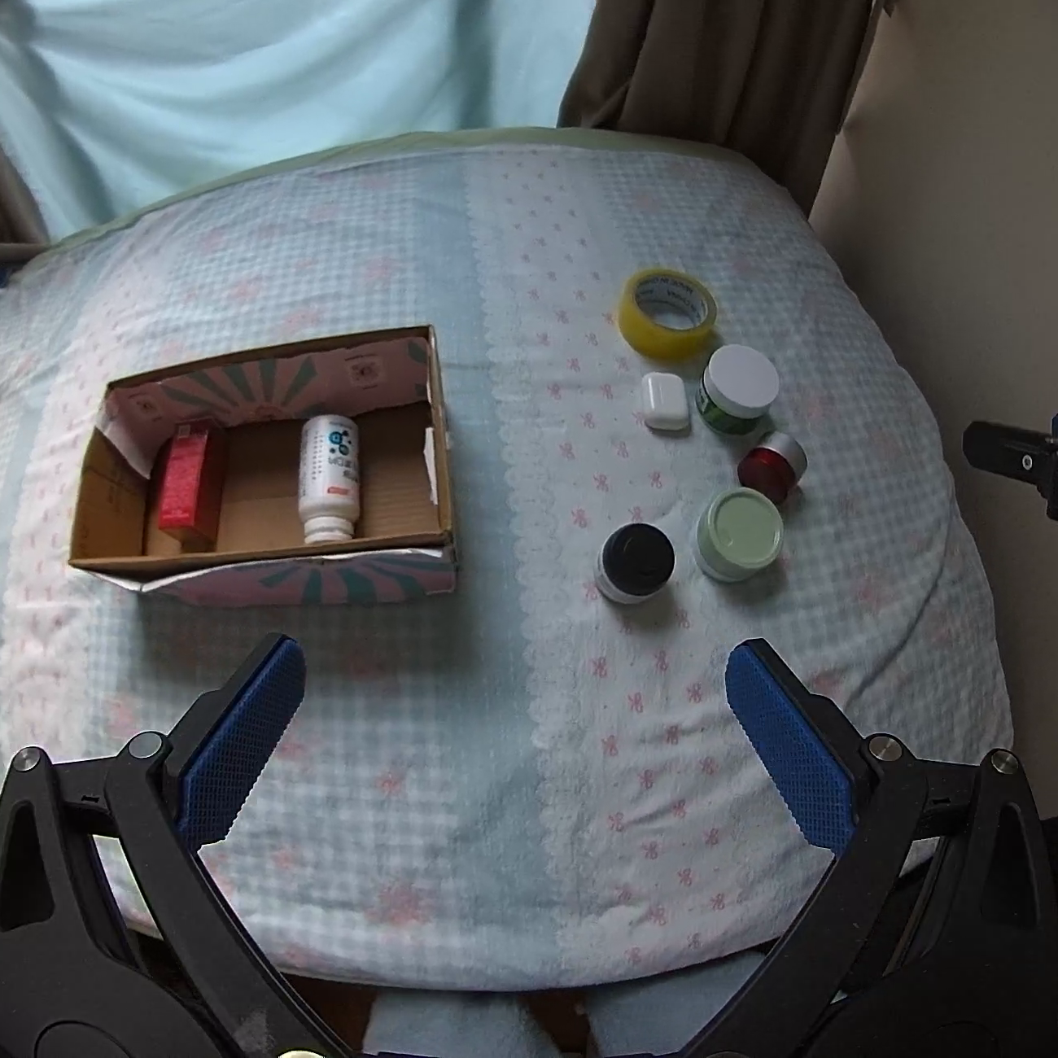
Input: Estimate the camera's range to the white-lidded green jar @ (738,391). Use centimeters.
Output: 39.8
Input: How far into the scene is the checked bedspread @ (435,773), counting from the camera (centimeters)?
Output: 31.9
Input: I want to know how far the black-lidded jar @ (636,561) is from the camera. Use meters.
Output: 0.351
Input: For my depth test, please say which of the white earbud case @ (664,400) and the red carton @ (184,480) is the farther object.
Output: white earbud case
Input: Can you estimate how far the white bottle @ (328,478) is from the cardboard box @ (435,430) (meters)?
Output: 0.102
